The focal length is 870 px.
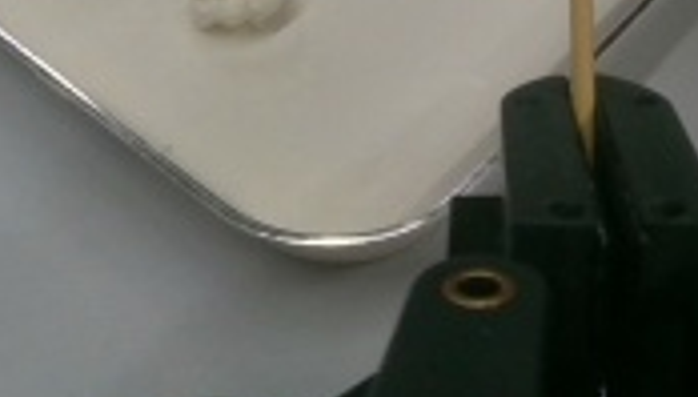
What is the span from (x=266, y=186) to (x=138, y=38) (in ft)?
0.170

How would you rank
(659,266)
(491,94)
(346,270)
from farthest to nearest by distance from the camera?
1. (491,94)
2. (346,270)
3. (659,266)

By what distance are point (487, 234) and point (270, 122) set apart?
0.107 m

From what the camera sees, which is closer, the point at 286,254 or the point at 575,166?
the point at 575,166

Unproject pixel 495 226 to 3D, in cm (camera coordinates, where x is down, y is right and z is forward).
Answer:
(0.3, 1.4, 8.4)

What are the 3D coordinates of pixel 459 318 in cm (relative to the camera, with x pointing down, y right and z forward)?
(0.9, 0.9, 6.8)

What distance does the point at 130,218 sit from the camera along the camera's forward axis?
0.578 feet

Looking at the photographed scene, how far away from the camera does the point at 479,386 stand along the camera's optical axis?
6.1 centimetres

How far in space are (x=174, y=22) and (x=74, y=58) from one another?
2.2cm

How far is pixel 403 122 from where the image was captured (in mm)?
184

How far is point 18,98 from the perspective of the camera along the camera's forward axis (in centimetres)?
19.5

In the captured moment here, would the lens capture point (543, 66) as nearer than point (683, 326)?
No

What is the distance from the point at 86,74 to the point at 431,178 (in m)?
0.079

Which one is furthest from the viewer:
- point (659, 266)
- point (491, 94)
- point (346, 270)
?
point (491, 94)

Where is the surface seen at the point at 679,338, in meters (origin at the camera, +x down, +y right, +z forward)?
(0.012, 0.028, 0.073)

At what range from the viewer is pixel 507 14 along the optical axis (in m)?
0.200

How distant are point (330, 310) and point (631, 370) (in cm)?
9.0

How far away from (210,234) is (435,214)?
4.6 cm

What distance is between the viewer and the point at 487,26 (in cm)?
19.8

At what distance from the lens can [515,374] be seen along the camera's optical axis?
0.061 meters

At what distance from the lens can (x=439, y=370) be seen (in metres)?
0.062

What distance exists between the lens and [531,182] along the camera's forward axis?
8.2 centimetres

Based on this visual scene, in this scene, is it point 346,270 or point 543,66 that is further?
point 543,66
